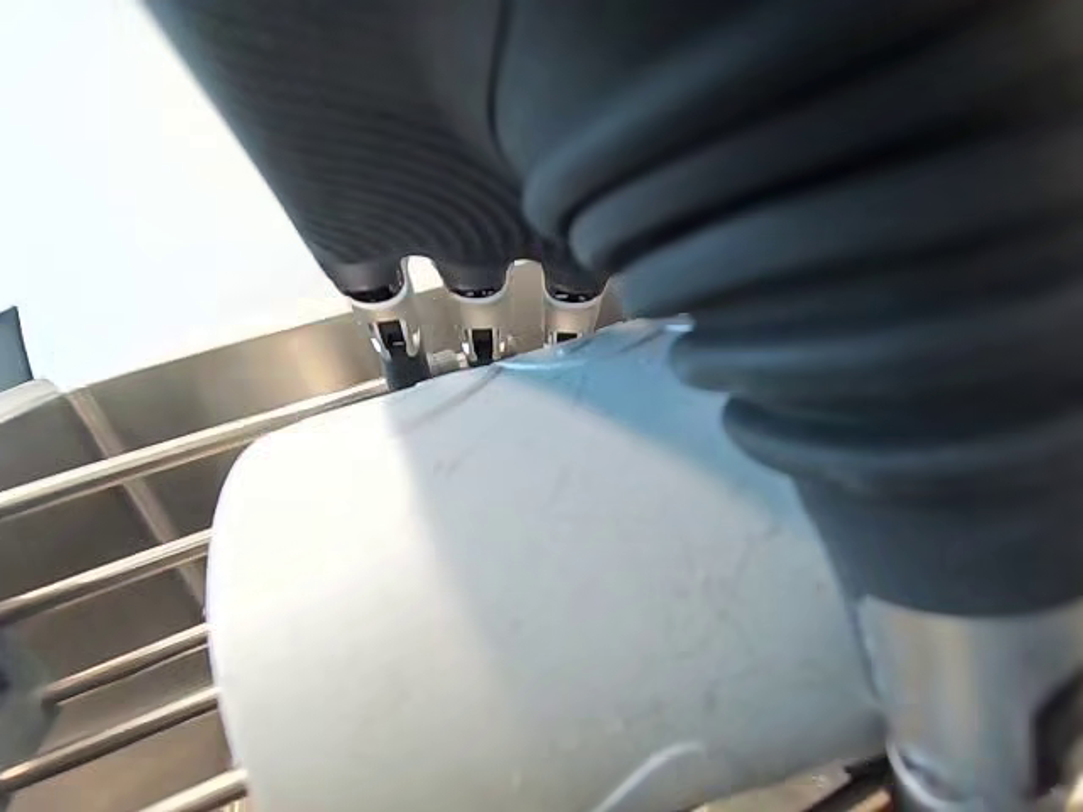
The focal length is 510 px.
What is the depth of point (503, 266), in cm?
9.4
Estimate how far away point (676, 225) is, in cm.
5.8
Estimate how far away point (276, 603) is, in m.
0.065
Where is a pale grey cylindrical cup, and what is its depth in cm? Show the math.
Pixel: (544, 592)
Edges: (217, 691), (807, 521)
Size in the image = sqrt((807 - 217)^2 + (691 - 521)^2) = 614 px
Physical size ≈ 7.6 cm
Distance = focal length * physical size / size in the image = 510 * 7.6 / 614 = 6.3 cm
